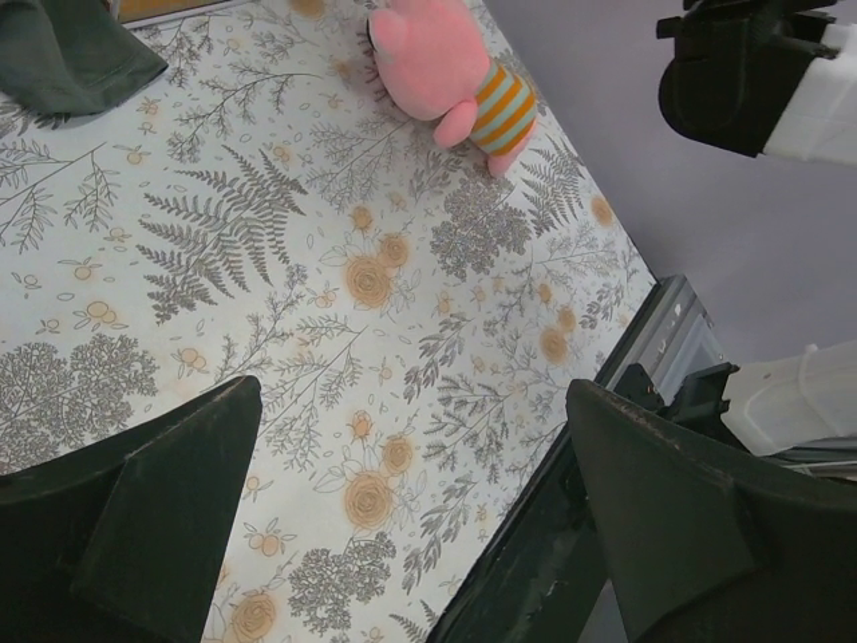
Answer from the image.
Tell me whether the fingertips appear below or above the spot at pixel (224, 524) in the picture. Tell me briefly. In the picture, the fingertips are above the spot at pixel (224, 524).
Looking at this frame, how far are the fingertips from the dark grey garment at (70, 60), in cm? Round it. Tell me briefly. Looks like 34 cm.
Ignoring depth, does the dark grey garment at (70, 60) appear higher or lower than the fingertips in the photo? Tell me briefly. The dark grey garment at (70, 60) is higher in the photo.
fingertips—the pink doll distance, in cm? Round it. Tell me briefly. 38 cm away.
